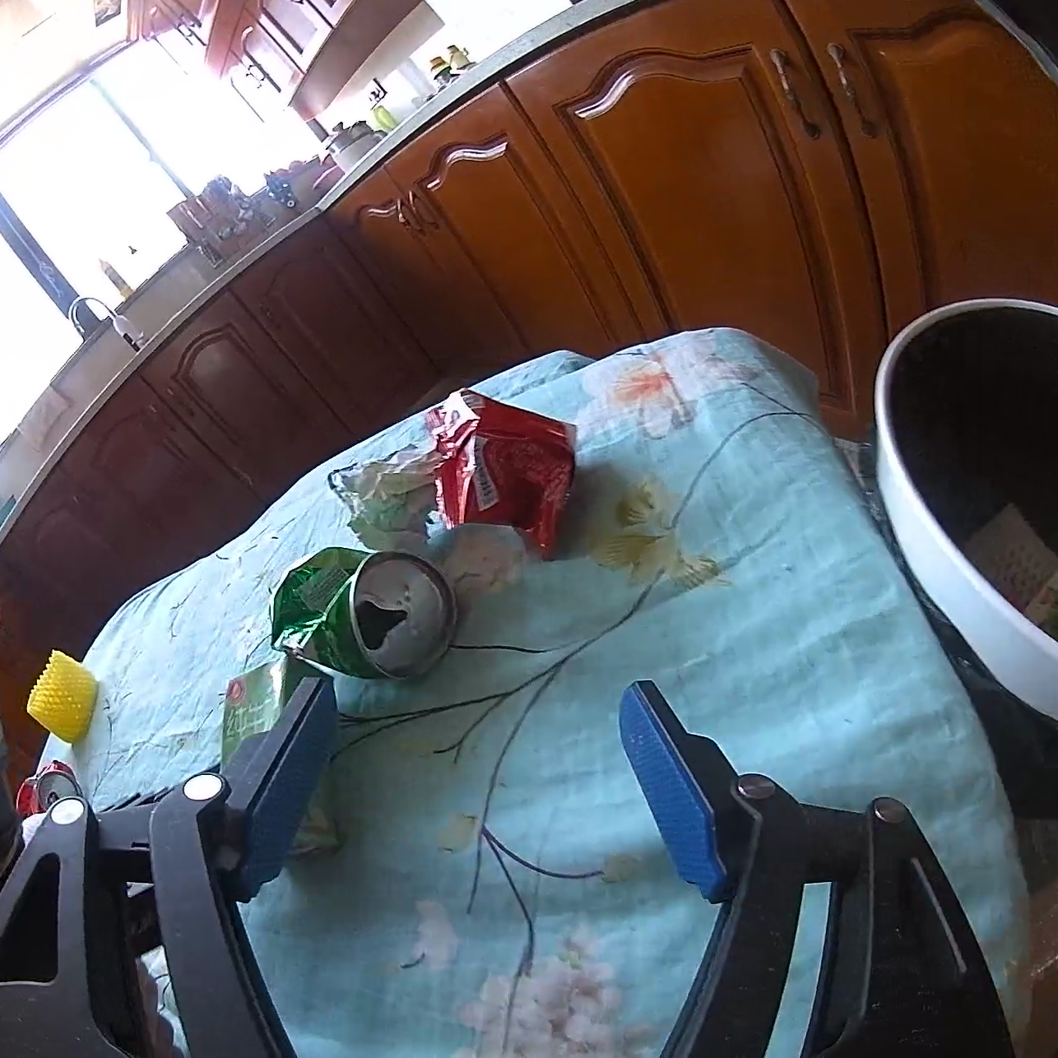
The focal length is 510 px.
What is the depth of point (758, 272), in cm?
54.1
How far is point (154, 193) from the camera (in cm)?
128.4
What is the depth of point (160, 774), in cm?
28.4
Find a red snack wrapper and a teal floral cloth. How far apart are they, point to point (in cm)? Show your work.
Red snack wrapper: at (507, 461), depth ≈ 21.6 cm
Teal floral cloth: at (498, 903), depth ≈ 13.2 cm
Gap in the image plane ≈ 14.9 cm
Depth gap = 21.6 - 13.2 = 8.4 cm
Total distance = sqrt(gap in the image plane^2 + depth gap^2) = sqrt(14.9^2 + 8.4^2) = 17.1 cm
